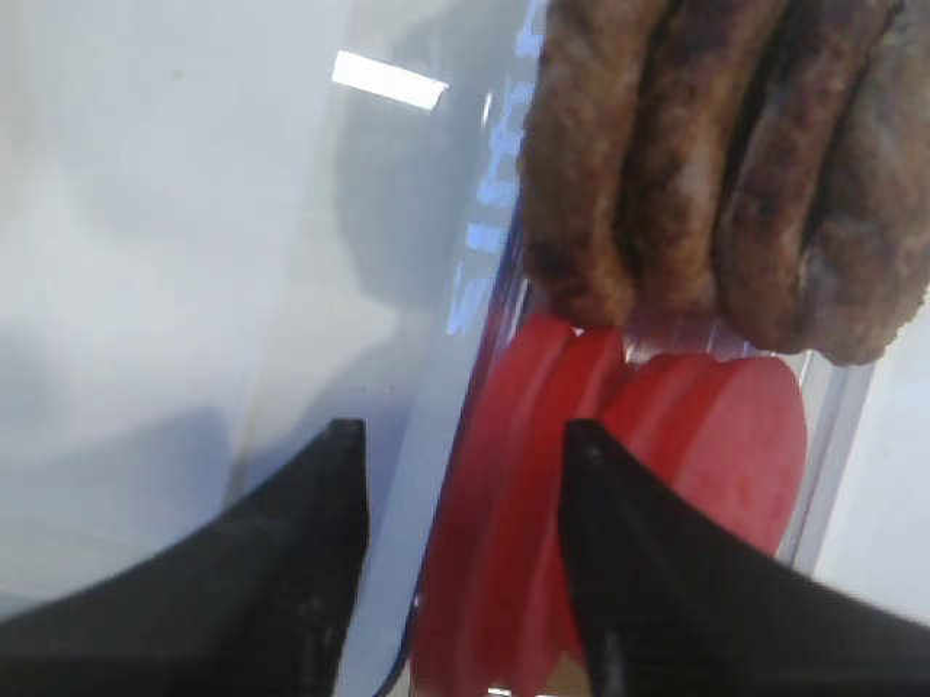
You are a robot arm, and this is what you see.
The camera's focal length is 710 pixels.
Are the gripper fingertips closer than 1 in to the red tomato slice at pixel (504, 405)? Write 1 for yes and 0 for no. 1
